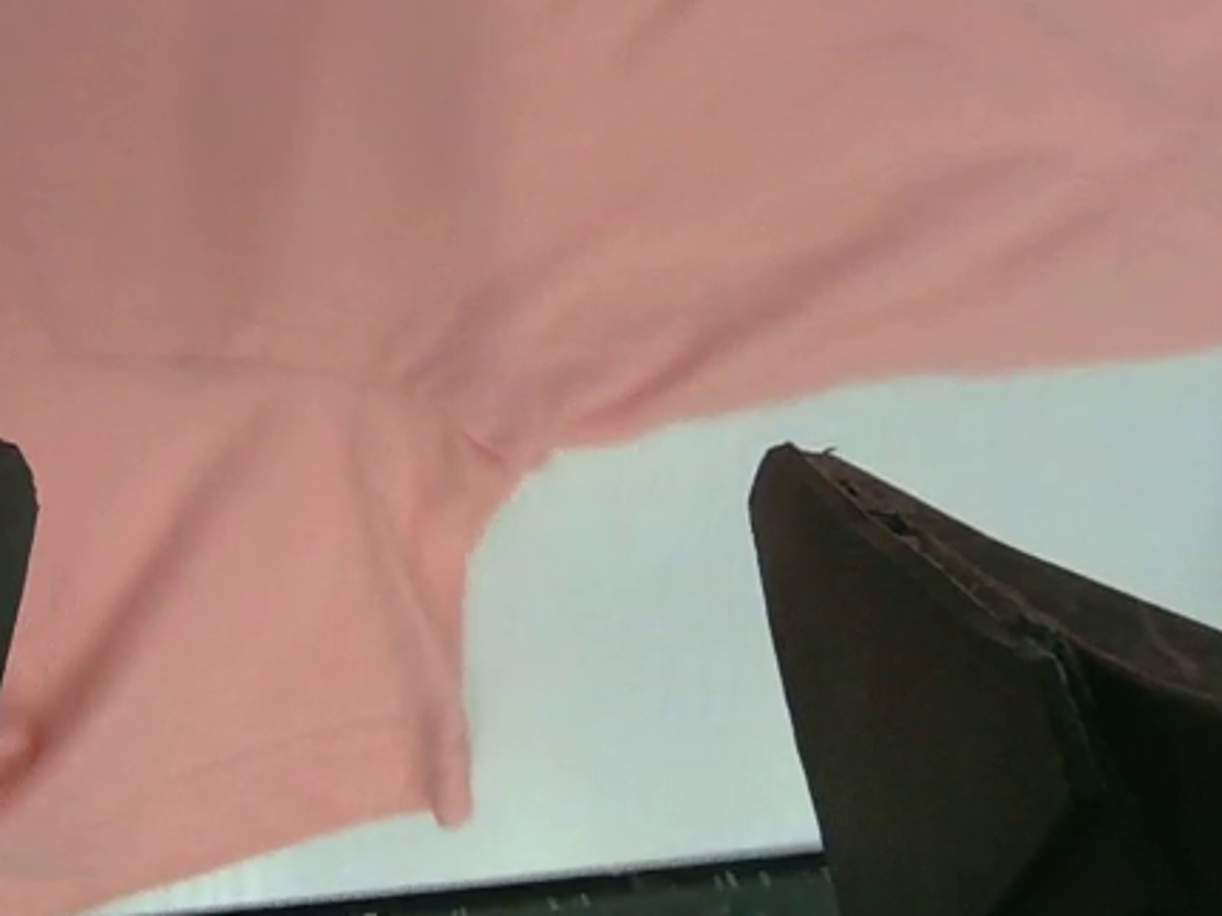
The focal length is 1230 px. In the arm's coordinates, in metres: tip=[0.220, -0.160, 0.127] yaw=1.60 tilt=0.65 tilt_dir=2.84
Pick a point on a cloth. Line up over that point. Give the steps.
Cloth: at (304, 77)
Where the gripper would land: (280, 279)
Gap right in the picture ~ 0.006 m
Gap up in the picture ~ 0.041 m
Picture right, in the arm's axes = (cos(yaw), sin(yaw)) = (cos(1.60), sin(1.60)) = (-0.029, 1.000)
Picture up, in the arm's axes = (-sin(yaw), cos(yaw)) = (-1.000, -0.029)
Move = gap right * picture right + gap up * picture up = 0.006 * (-0.029, 1.000) + 0.041 * (-1.000, -0.029) = (-0.041, 0.005) m
Goal = tip + move = (0.220, -0.160) + (-0.041, 0.005) = (0.179, -0.155) m
Distance to move = sqrt((-0.041)**2 + 0.005**2) = 0.041 m
Lined up already (within 0.02 m)? 0.041 >= 0.02, so no
